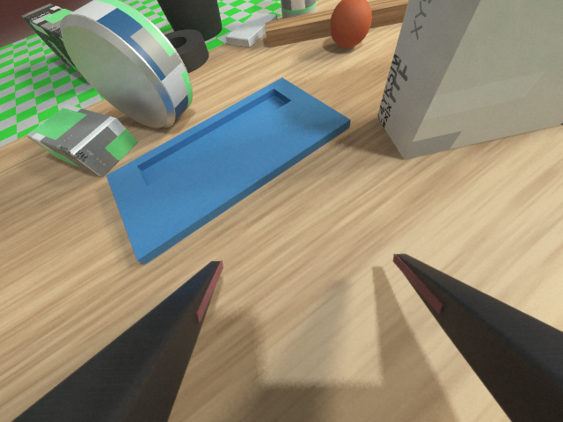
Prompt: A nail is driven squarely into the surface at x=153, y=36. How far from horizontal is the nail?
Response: approximately 33°

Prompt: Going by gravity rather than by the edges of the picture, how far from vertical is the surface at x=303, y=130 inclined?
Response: approximately 90°

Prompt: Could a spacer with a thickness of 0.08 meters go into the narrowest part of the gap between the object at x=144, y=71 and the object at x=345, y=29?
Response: yes

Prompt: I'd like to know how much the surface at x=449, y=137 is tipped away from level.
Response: approximately 90°

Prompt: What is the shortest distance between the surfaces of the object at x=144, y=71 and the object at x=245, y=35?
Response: approximately 0.12 meters

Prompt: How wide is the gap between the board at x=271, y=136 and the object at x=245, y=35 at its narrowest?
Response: approximately 0.10 meters

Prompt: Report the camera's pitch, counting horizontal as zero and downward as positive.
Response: approximately 59°

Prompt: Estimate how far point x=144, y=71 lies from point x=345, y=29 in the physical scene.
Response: approximately 0.18 meters

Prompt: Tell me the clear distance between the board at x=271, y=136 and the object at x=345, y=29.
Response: approximately 0.07 meters

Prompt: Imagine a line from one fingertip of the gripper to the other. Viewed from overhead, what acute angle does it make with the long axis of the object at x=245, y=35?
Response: approximately 58°

